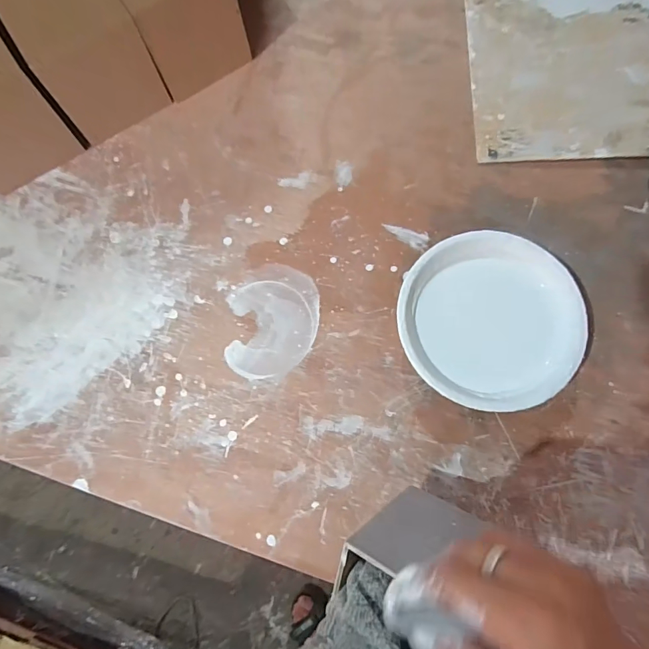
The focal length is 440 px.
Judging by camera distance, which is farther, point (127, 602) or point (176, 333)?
point (127, 602)

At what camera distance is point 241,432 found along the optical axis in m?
0.45

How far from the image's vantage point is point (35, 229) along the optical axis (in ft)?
1.70

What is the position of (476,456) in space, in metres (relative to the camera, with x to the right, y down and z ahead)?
(0.153, 0.134, 0.430)

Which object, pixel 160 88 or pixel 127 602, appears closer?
pixel 160 88

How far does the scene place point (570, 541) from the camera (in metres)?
0.40

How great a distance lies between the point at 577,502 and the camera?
1.359ft

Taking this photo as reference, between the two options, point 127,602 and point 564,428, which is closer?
point 564,428

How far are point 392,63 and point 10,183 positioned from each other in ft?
1.53

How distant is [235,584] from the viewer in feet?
3.31

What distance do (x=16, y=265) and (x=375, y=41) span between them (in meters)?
0.49

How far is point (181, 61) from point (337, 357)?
0.38 m

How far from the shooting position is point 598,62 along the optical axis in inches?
21.51

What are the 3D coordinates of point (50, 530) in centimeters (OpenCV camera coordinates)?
(-69.3, 53.0, 109.7)

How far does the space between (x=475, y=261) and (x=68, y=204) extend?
1.505 ft

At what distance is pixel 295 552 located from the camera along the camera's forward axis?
0.41 metres

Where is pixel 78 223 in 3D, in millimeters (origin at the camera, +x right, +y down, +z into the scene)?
(-279, -111, 524)

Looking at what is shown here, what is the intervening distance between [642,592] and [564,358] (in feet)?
0.77

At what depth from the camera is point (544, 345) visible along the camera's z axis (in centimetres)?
41.7

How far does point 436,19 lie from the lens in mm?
575

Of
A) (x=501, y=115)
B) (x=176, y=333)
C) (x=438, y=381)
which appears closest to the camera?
(x=438, y=381)

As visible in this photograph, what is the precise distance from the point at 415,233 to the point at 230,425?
0.951 ft

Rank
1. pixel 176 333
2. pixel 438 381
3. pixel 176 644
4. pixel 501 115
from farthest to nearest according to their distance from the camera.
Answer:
pixel 176 644 → pixel 501 115 → pixel 176 333 → pixel 438 381
